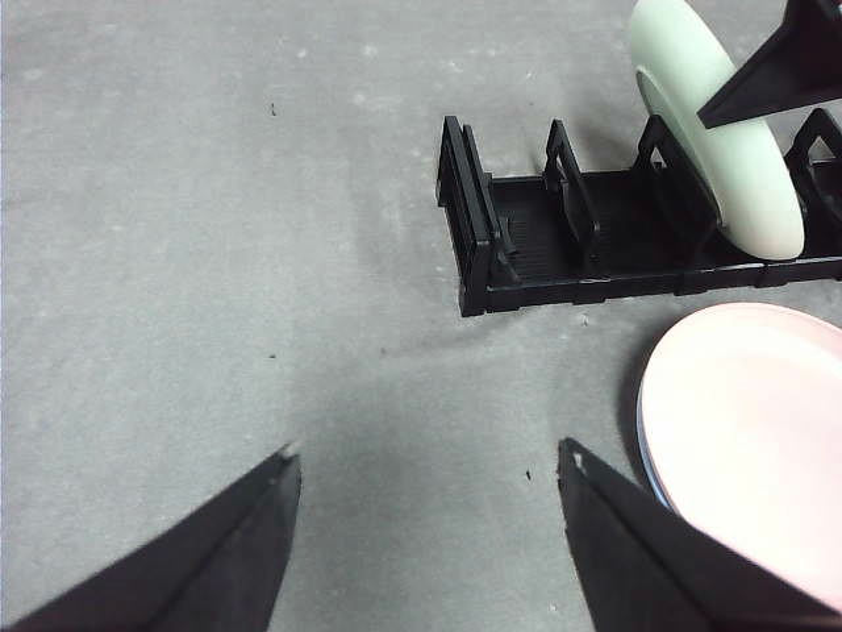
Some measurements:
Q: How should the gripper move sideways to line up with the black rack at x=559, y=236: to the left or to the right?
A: Right
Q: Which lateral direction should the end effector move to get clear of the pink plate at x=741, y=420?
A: Left
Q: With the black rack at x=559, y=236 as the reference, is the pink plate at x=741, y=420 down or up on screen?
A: Down
